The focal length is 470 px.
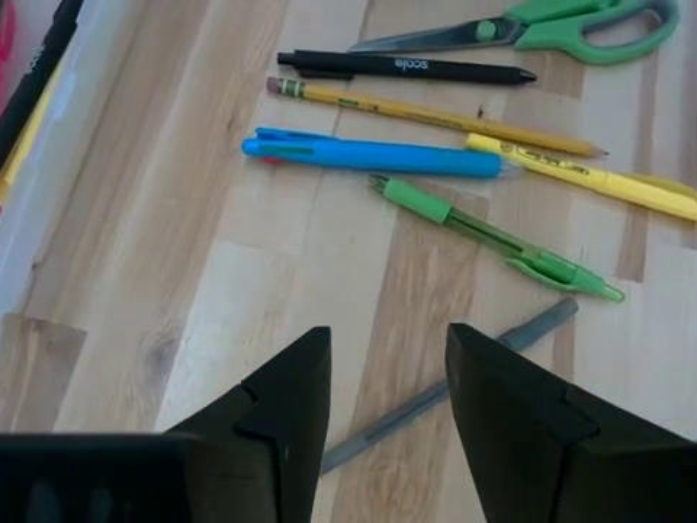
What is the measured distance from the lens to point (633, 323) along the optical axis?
240 mm

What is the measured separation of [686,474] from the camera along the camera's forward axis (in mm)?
39

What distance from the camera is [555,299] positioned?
0.788ft

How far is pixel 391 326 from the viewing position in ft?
0.760

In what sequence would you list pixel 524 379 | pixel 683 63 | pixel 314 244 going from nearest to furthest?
pixel 524 379 → pixel 314 244 → pixel 683 63

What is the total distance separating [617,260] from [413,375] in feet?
0.415

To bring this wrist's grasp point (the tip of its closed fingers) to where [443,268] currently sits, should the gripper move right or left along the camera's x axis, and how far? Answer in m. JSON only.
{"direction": "right", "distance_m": 0.038}

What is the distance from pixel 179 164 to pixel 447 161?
14.0 centimetres

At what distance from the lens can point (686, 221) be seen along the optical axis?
0.256 metres

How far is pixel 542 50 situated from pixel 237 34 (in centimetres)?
17.8

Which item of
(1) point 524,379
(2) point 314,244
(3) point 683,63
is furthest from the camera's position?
(3) point 683,63

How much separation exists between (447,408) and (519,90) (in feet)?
0.596

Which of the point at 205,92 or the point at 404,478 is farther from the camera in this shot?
the point at 205,92

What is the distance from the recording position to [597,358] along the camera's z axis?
0.234m

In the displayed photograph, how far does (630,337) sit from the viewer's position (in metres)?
0.238

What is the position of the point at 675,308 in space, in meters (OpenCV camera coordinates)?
(0.171, 0.025, 0.243)

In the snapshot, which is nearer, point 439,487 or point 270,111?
point 439,487

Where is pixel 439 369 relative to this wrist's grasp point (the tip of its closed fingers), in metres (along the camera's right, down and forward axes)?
(0.034, 0.032, 0.118)

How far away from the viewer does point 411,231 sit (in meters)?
0.244

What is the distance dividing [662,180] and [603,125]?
0.146 ft

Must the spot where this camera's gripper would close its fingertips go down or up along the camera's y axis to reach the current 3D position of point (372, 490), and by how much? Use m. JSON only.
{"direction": "down", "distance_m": 0.084}

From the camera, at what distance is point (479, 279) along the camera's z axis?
0.788 ft

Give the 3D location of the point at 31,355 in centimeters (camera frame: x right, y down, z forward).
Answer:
(-14.8, 4.4, 21.7)

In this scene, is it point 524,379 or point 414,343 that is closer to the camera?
point 524,379

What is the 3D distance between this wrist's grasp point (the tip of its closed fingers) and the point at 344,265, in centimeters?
13.0

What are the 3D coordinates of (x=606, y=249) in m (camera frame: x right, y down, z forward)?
(0.137, -0.007, 0.249)

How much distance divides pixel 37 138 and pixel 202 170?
0.240 ft
